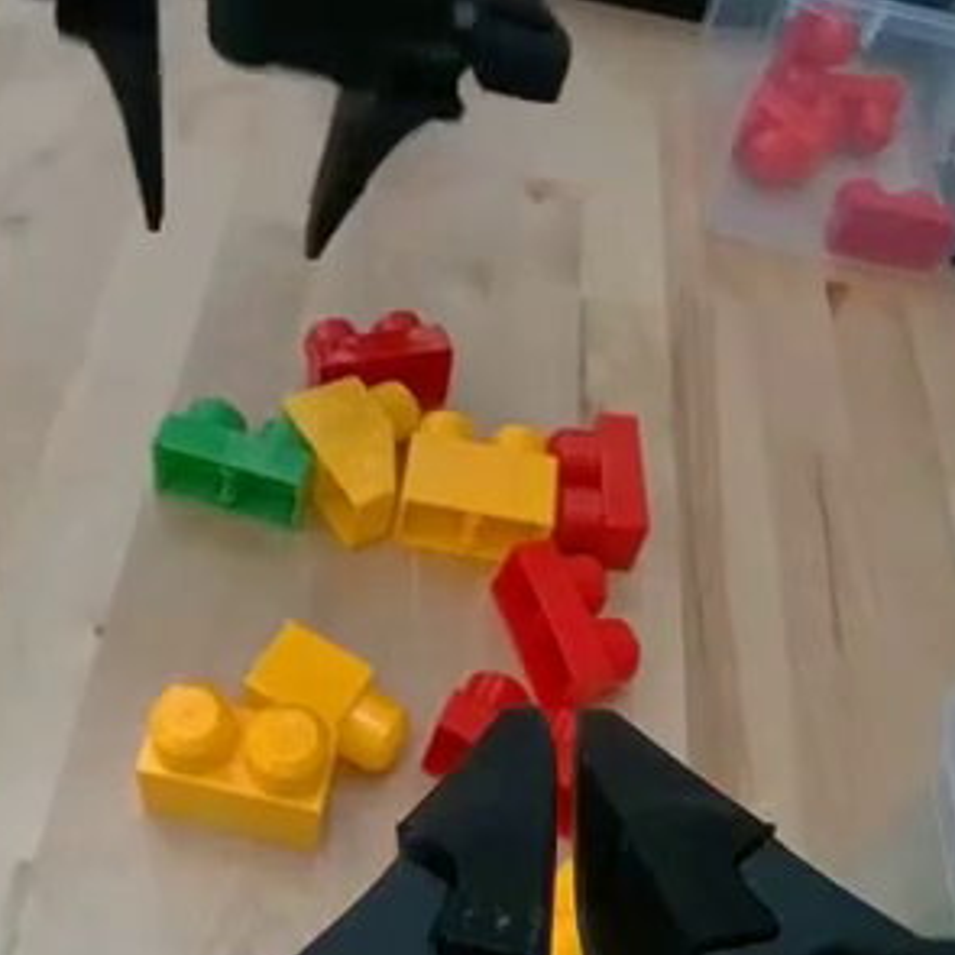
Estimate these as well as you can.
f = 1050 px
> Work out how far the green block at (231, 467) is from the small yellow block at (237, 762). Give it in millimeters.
133 mm
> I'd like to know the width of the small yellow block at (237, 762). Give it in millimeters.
62 mm
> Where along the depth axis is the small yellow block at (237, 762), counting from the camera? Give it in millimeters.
352 mm
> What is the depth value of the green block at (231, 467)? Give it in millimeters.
428 mm
